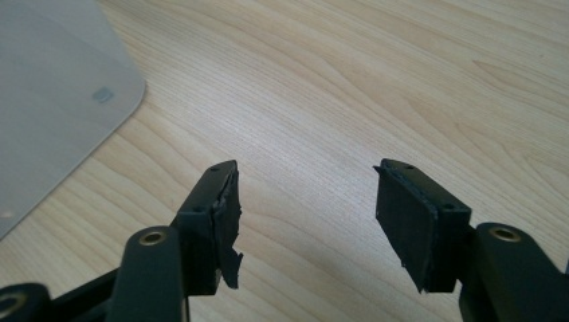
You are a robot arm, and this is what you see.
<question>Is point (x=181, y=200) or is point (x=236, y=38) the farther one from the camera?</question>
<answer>Point (x=236, y=38)</answer>
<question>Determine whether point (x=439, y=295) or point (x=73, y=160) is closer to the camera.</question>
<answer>Point (x=439, y=295)</answer>
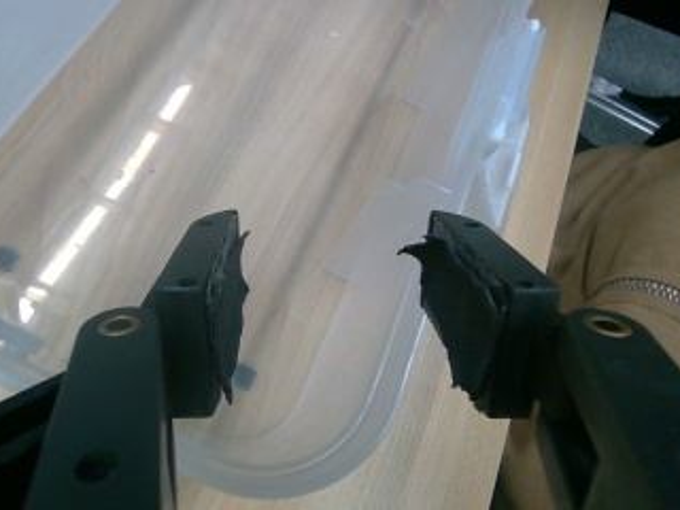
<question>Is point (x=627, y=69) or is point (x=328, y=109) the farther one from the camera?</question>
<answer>Point (x=627, y=69)</answer>
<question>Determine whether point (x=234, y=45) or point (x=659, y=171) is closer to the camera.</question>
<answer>Point (x=234, y=45)</answer>
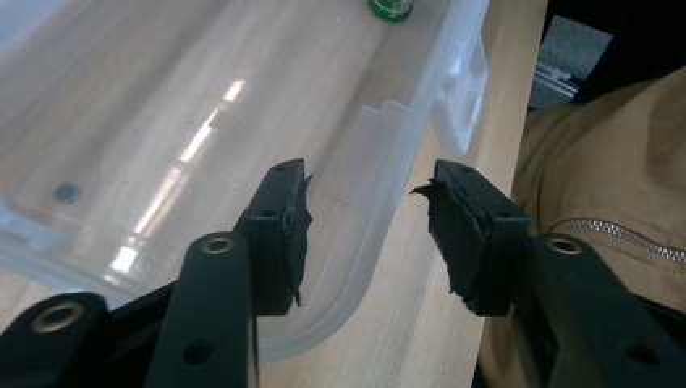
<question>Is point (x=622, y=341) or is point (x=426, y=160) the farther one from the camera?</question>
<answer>Point (x=426, y=160)</answer>
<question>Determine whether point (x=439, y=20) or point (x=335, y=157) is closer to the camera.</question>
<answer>Point (x=335, y=157)</answer>
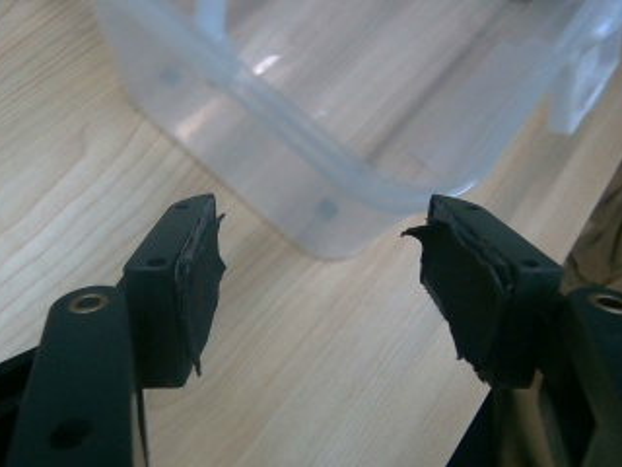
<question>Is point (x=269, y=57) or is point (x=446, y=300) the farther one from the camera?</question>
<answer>Point (x=269, y=57)</answer>
